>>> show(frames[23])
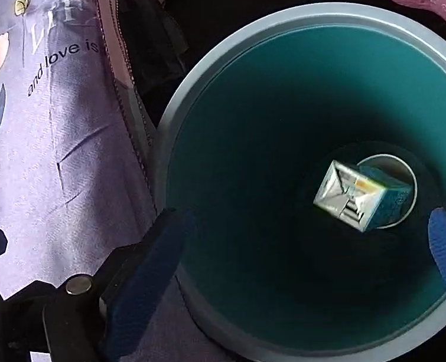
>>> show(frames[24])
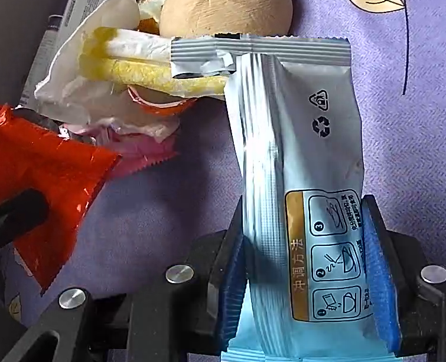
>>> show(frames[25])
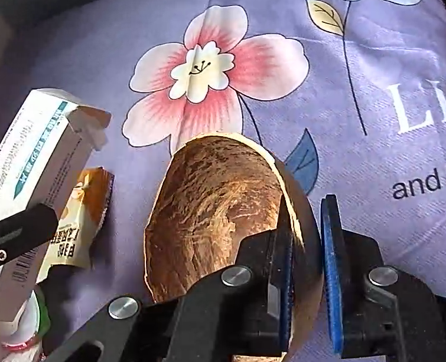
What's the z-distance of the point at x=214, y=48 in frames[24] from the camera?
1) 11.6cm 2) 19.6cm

1)

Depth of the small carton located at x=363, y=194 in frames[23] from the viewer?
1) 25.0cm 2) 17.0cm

1)

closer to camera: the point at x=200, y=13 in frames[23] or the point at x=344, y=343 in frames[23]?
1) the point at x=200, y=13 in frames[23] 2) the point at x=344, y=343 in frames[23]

2)

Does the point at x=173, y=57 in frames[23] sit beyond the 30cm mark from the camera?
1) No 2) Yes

2)

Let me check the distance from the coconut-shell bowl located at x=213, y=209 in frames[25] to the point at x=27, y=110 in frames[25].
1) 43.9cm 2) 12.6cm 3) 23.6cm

2)

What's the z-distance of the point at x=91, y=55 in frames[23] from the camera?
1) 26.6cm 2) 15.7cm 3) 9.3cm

1)

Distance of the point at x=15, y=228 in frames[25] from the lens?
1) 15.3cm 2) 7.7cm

1)

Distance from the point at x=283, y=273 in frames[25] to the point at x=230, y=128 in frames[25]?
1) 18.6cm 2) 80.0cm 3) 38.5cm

1)

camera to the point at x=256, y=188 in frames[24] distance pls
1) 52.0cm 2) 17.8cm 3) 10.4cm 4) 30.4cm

3)

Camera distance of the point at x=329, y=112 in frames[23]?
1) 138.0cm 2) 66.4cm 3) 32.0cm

3)

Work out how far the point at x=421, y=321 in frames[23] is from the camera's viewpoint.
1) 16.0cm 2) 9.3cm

1)

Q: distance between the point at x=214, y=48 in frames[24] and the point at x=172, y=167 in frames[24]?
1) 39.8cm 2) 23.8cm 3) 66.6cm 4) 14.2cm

4)

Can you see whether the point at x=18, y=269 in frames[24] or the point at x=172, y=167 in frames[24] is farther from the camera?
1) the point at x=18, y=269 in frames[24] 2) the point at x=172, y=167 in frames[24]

1)

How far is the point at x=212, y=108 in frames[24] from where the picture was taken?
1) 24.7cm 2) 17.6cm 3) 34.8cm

1)

